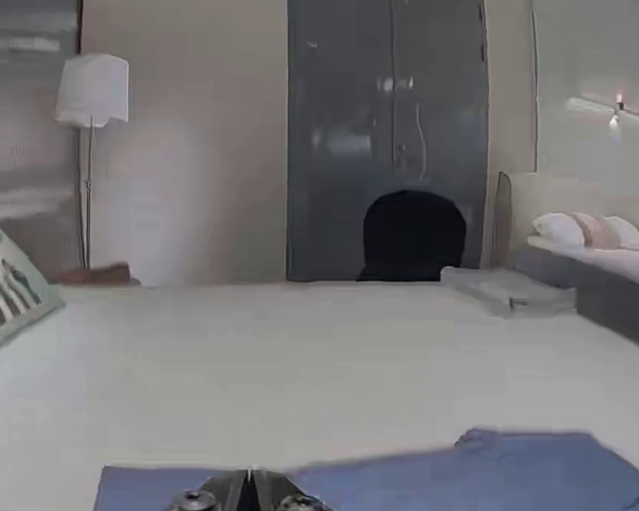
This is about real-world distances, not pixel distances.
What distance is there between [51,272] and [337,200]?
6.022 ft

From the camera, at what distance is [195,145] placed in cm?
266.2

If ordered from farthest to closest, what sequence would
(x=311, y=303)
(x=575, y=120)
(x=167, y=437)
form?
(x=575, y=120) > (x=311, y=303) > (x=167, y=437)

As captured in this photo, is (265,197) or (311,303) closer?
(311,303)

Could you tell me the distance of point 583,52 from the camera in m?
2.99

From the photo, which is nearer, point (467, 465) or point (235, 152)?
point (467, 465)

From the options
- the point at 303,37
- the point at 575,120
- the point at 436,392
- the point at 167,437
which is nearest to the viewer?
the point at 167,437

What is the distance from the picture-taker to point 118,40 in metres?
2.45

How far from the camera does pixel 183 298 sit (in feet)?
3.67

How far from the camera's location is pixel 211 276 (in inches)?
111.39

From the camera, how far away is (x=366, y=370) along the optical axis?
2.439ft

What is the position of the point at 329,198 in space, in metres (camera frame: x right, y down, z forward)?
(0.070, -0.378, 2.891)

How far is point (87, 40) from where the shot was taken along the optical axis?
2414mm

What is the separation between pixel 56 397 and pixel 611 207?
3723 millimetres

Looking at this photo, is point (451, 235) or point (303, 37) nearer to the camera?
point (451, 235)

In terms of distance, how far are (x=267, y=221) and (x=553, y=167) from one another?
2252 millimetres

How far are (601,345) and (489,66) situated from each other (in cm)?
264.0

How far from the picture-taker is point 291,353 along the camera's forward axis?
0.80 metres

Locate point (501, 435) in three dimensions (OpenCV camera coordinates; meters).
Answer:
(0.243, 0.227, 0.509)

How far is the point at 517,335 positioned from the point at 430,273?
1004 millimetres

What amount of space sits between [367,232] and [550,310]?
108.0 cm

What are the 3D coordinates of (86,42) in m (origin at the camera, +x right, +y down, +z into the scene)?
(-1.494, -1.469, 2.416)

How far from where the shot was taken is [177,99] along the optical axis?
101.90 inches
